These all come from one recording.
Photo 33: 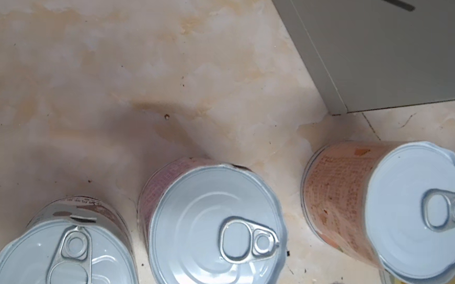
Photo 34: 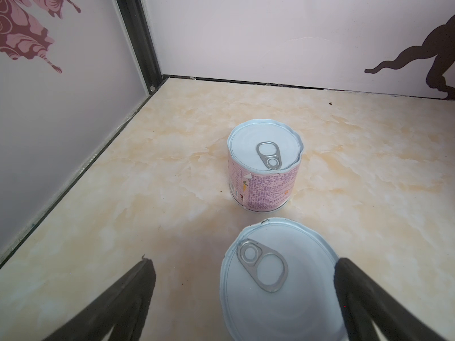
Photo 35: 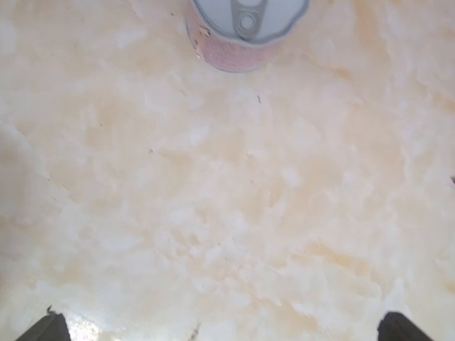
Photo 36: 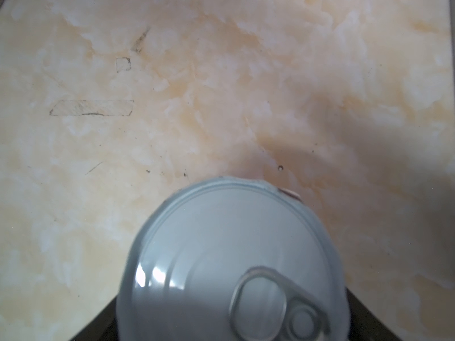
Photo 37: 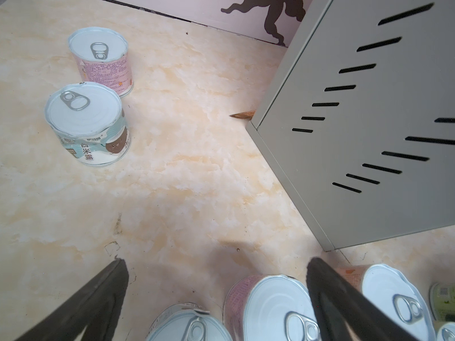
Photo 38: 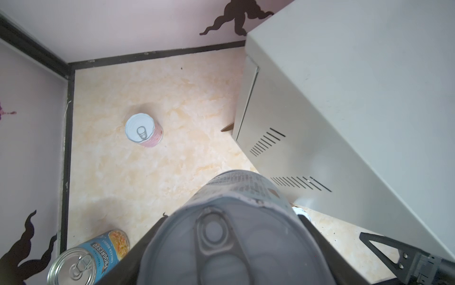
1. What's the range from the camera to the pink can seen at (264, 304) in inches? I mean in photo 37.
6.5
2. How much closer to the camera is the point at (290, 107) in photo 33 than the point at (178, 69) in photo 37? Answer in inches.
3.4
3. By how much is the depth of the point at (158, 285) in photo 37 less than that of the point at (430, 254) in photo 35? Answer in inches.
2.7
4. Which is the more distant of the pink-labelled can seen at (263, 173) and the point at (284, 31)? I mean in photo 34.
point at (284, 31)
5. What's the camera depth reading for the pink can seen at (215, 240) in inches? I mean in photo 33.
7.4
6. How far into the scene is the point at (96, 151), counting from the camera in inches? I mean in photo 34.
13.6
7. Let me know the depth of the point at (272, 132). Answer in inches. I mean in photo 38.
8.7
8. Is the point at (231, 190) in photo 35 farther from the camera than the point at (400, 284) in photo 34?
Yes
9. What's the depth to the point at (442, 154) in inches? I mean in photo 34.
9.6
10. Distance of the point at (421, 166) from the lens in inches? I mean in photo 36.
4.6
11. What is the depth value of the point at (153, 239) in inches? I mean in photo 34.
7.7
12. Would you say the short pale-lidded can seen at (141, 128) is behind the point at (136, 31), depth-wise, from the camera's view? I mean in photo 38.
No
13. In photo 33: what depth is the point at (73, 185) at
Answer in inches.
8.6
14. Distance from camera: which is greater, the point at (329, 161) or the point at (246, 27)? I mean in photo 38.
point at (246, 27)
